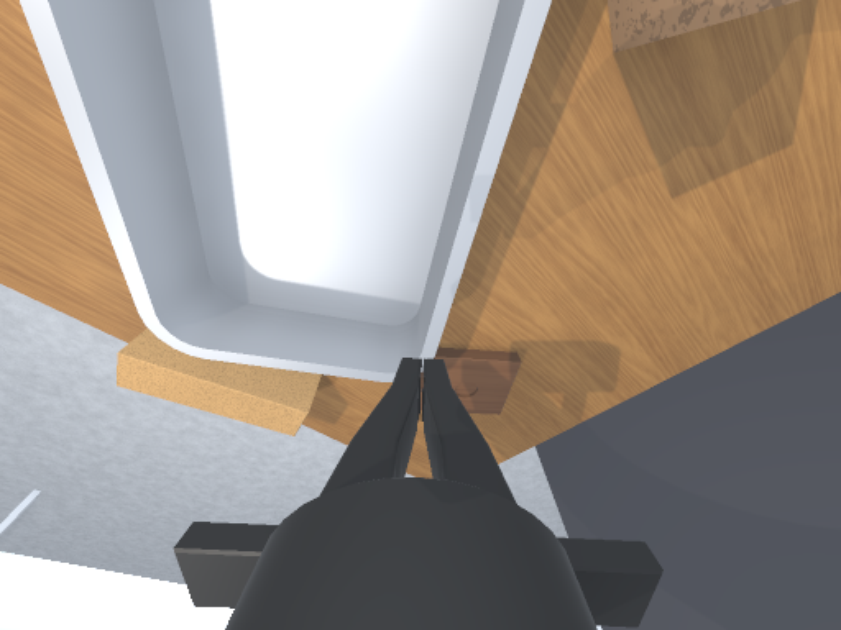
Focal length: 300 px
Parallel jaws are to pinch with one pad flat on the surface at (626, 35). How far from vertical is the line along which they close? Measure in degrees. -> 90
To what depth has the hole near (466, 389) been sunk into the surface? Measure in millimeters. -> 3
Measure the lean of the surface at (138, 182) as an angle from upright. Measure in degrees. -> 0
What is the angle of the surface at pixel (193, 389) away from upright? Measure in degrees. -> 90
